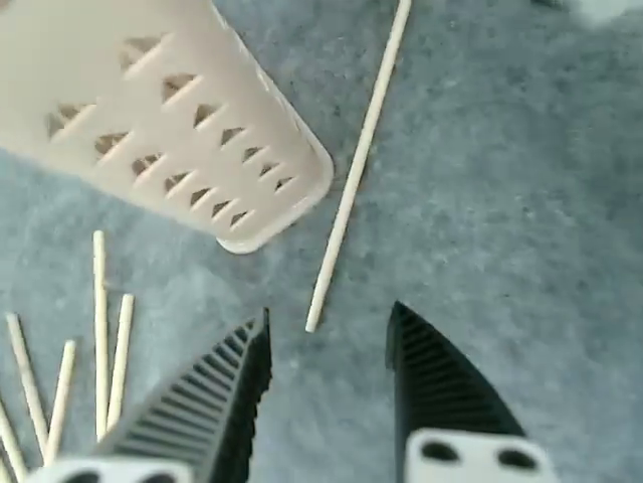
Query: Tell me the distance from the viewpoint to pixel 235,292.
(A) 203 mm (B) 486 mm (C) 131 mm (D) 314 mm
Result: A
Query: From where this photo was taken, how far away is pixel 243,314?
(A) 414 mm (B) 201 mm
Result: B
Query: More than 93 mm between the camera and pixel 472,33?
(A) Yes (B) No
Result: A
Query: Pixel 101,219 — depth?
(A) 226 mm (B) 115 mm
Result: A
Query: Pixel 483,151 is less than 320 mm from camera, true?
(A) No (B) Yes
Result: B
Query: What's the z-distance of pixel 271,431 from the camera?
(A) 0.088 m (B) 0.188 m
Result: B
